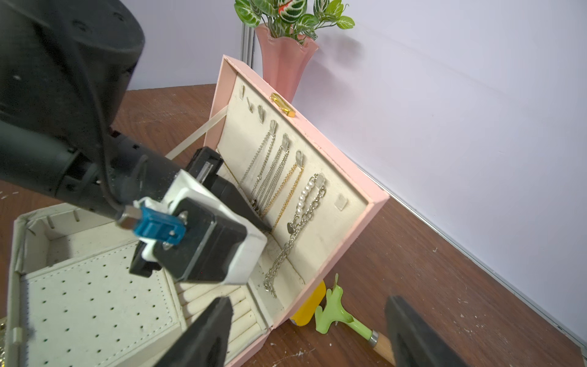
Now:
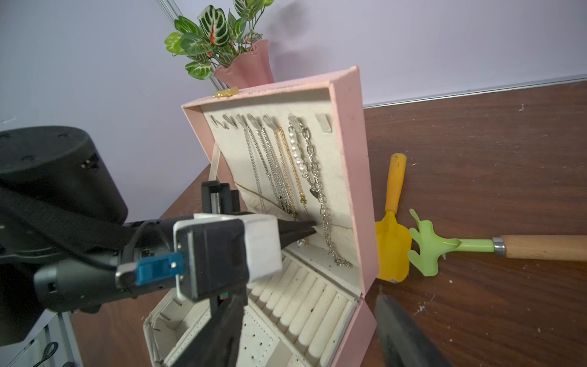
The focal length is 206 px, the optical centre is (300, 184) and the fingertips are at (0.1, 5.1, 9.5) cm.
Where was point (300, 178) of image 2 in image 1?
[287, 209]
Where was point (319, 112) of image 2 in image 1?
[345, 195]
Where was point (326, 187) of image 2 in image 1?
[303, 232]
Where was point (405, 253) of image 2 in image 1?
[315, 306]
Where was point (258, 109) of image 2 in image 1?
[295, 137]
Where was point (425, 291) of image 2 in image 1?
[310, 342]
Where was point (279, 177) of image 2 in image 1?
[268, 189]
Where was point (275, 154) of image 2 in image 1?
[280, 175]
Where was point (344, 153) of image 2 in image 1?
[344, 242]
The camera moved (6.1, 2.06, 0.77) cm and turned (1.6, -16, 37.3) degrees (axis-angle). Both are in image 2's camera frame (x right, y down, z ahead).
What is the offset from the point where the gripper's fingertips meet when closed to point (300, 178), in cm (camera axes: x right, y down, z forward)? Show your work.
In image 1: (287, 209)
Lens distortion: small
Without the rotation = (287, 209) rotated by (-1.6, 16, -37.3) degrees = (362, 200)
Disparity in x = 362 - 300 = 62 px
Pixels from centre = 362 - 300 = 62 px
Depth = (focal length · move right - pixels from centre · move ahead) / disparity = (206 · 6.1 - 62 · 0.77) / 62 = (1256.6 - 47.74) / 62 = 1208.86 / 62 = 19.5 cm
Right of the camera = (x - centre x) · depth / focal length = (300 - 300) · 19.5 / 206 = 0.0 cm
Down from the camera = (y - centre y) · depth / focal length = (178 - 184) · 19.5 / 206 = -0.6 cm
From the fingertips = (right, down, depth) - fingertips = (0.0, -0.6, 19.5) - (0.1, 5.1, 9.5) = (-0.1, -5.7, 10.0) cm
Between the fingers? no
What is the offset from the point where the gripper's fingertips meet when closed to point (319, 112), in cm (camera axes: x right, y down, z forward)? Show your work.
In image 1: (345, 195)
Lens distortion: small
Without the rotation = (345, 195) rotated by (-1.6, 16, -37.3) degrees = (406, 150)
Disparity in x = 406 - 319 = 87 px
Pixels from centre = 406 - 300 = 106 px
Depth = (focal length · move right - pixels from centre · move ahead) / disparity = (206 · 6.1 - 106 · 0.77) / 87 = (1256.6 - 81.62) / 87 = 1174.98 / 87 = 13.5 cm
Right of the camera ≈ 1.3 cm
Down from the camera ≈ -4.4 cm
From the fingertips = (right, down, depth) - fingertips = (1.3, -4.4, 13.5) - (0.1, 5.1, 9.5) = (1.2, -9.5, 4.0) cm
Between the fingers? no
